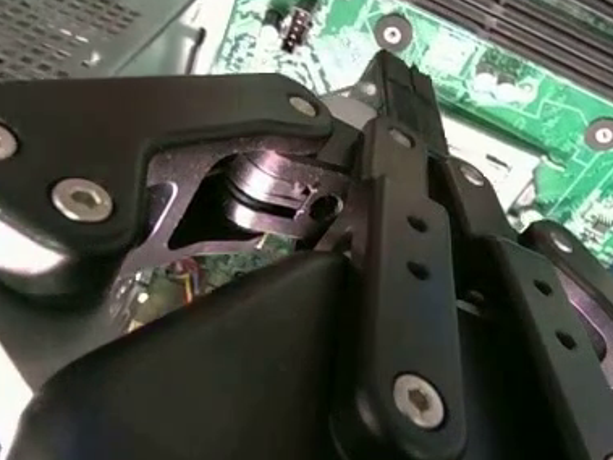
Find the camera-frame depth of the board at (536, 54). 18.3 cm
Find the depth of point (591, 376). 8.7 cm
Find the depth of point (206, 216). 11.7 cm
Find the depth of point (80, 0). 17.3 cm
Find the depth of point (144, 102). 9.7 cm
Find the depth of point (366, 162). 11.7 cm
